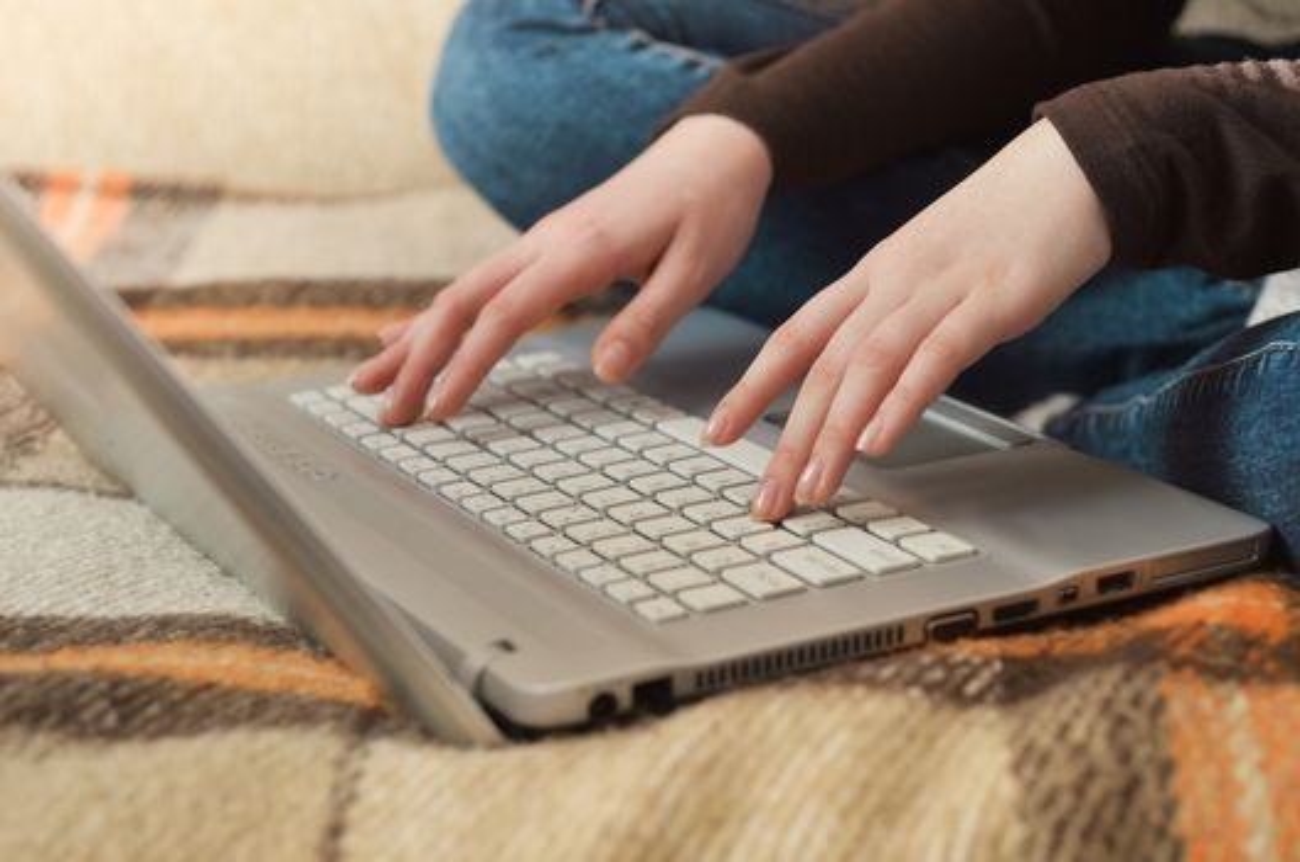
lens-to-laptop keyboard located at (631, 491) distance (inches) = 43.8
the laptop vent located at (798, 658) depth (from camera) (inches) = 39.0
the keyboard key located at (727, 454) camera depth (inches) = 45.2
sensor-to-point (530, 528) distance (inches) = 42.7
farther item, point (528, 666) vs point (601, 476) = point (601, 476)
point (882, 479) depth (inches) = 44.2
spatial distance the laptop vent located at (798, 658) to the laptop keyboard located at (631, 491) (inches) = 5.7
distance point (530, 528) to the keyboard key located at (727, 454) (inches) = 3.9
